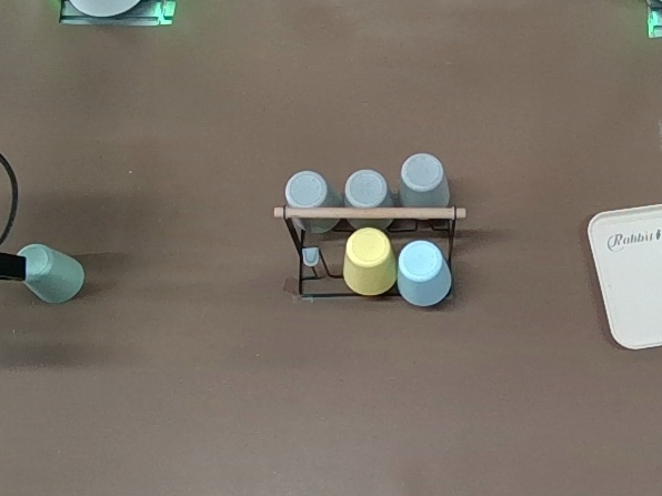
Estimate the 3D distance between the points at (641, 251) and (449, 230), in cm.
30.0
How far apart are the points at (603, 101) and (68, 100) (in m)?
0.900
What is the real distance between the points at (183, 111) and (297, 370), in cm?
48.5
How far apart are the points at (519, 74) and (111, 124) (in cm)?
68.9
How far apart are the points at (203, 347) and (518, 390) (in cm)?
47.1
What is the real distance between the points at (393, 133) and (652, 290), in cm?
48.0
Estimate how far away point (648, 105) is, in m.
1.214
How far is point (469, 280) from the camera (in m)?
1.115
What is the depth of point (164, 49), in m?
1.247
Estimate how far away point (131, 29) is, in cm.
126.5
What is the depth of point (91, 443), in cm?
103.5
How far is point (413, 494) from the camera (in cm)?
101.0
